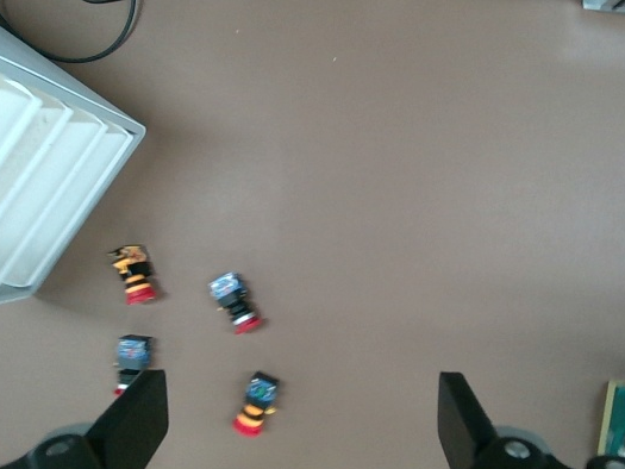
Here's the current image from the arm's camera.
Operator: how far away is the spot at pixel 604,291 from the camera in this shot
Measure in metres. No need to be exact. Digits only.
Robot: 0.59
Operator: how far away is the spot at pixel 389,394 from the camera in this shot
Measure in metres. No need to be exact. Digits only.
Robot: 0.62
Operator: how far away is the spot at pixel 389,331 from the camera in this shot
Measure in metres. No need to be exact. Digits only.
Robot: 0.61
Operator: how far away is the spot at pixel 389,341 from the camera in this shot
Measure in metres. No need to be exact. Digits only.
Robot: 0.61
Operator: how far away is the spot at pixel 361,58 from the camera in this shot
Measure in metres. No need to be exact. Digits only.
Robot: 0.61
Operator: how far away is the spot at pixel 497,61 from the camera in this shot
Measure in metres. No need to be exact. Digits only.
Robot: 0.60
